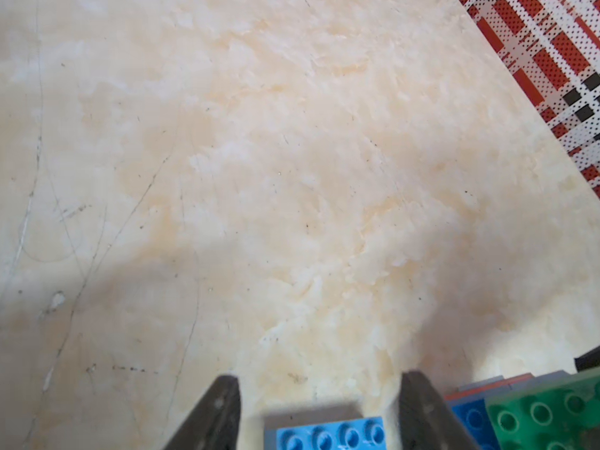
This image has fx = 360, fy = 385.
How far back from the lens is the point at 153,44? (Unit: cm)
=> Around 26.8 cm
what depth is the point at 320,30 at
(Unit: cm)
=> Around 36.5 cm
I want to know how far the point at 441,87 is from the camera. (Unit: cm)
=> Around 42.3 cm
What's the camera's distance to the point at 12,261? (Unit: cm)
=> Around 18.4 cm
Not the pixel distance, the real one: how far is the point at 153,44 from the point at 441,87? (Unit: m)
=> Around 0.328 m
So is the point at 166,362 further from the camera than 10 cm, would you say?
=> Yes
